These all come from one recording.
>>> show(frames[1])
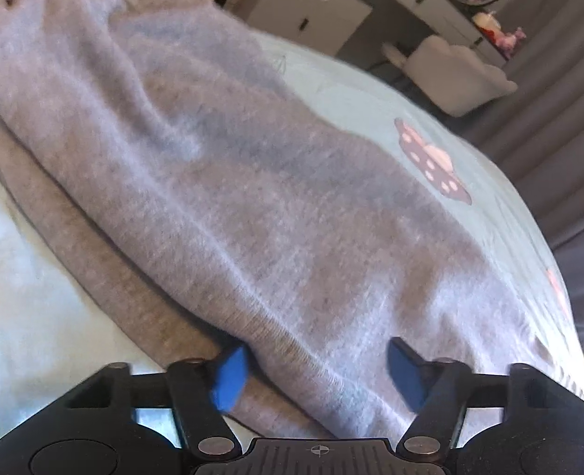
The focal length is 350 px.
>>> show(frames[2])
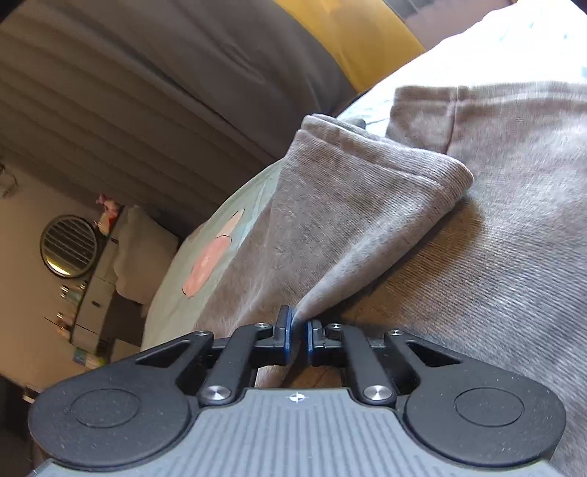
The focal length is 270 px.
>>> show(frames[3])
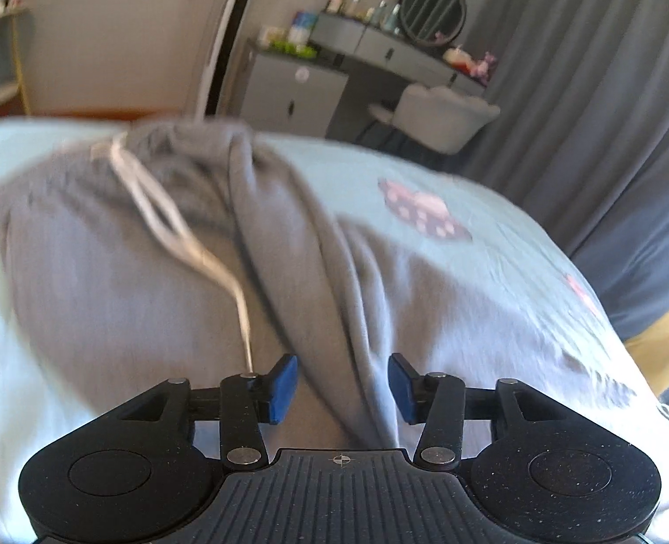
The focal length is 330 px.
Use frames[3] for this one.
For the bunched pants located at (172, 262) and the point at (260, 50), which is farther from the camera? The point at (260, 50).
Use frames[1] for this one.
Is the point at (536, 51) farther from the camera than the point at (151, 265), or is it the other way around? The point at (536, 51).
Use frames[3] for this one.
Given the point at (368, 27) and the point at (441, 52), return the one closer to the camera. The point at (368, 27).
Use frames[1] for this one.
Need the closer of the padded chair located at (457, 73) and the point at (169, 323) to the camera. The point at (169, 323).
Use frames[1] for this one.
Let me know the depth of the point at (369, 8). 1.226m.
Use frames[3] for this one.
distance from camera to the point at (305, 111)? 1.384m.
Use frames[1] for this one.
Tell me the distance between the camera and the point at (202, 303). 0.141m.
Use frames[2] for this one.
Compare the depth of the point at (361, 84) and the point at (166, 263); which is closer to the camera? The point at (361, 84).
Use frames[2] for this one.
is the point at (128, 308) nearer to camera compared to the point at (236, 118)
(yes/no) No.
